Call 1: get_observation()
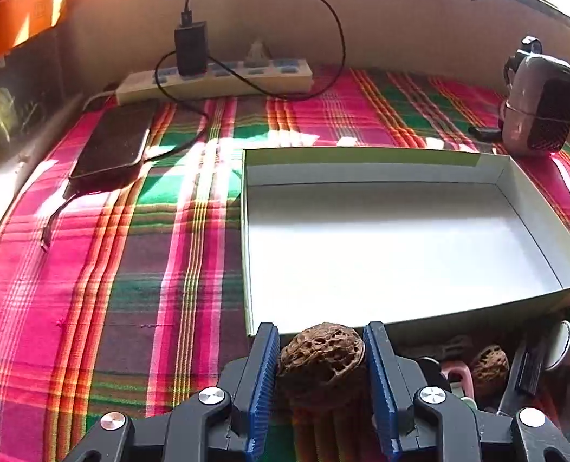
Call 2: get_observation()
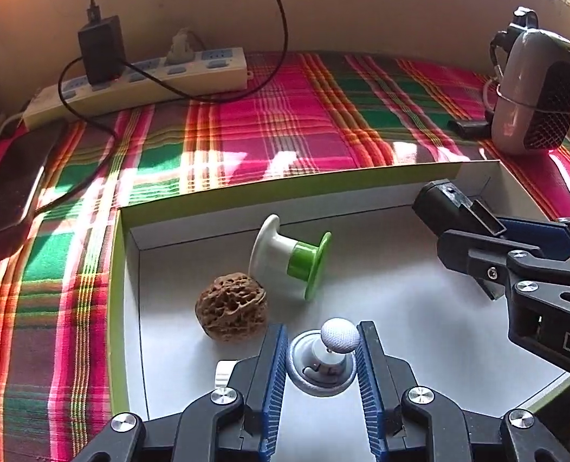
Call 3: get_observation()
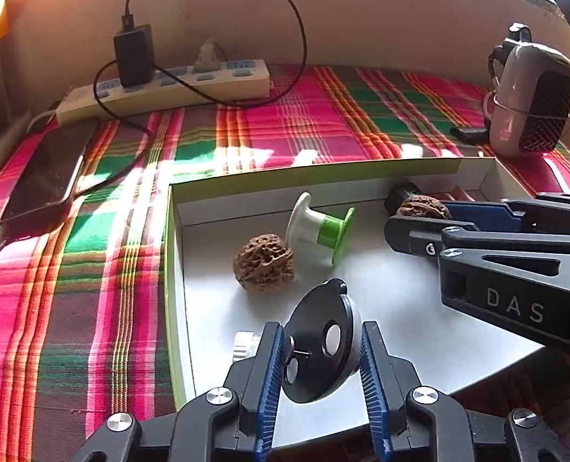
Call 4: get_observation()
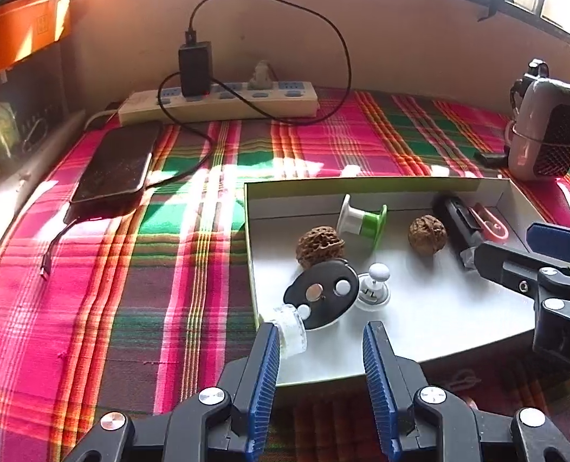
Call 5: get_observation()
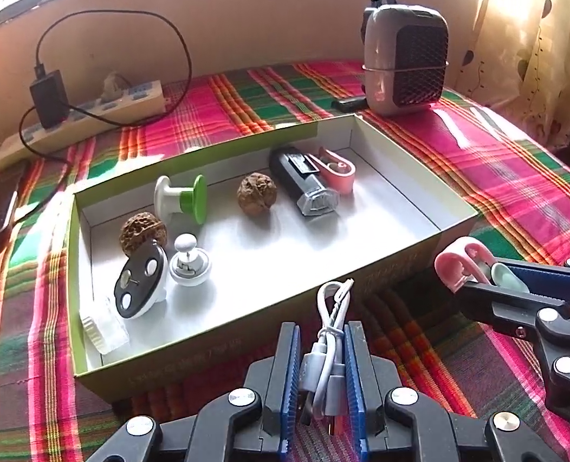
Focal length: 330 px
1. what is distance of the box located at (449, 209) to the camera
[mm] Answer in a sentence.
The camera sees the box located at (449, 209) at a depth of 206 millimeters.
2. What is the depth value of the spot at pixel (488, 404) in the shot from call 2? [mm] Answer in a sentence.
The z-distance from the camera to the spot at pixel (488, 404) in the shot from call 2 is 123 millimeters.
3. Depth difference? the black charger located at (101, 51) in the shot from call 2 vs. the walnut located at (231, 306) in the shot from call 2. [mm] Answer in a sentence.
Compared with the walnut located at (231, 306) in the shot from call 2, the black charger located at (101, 51) in the shot from call 2 is farther from the lens by 134 millimeters.
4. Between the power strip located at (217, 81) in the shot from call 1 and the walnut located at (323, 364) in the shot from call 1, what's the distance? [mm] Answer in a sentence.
The distance separating the power strip located at (217, 81) in the shot from call 1 and the walnut located at (323, 364) in the shot from call 1 is roughly 373 millimeters.
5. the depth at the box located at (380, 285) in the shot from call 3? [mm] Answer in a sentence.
The box located at (380, 285) in the shot from call 3 is at a depth of 181 millimeters.
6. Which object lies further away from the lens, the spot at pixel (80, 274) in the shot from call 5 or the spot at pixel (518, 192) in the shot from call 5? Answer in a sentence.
Comparing how far the spot at pixel (80, 274) in the shot from call 5 and the spot at pixel (518, 192) in the shot from call 5 are from the camera, the farther is the spot at pixel (518, 192) in the shot from call 5.
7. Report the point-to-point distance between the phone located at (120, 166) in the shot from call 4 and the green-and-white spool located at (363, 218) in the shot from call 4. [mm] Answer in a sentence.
The segment joining the phone located at (120, 166) in the shot from call 4 and the green-and-white spool located at (363, 218) in the shot from call 4 has a length of 233 millimeters.
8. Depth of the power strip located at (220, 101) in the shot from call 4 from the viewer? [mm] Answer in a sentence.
Looking through the camera, the power strip located at (220, 101) in the shot from call 4 is about 380 millimeters away.
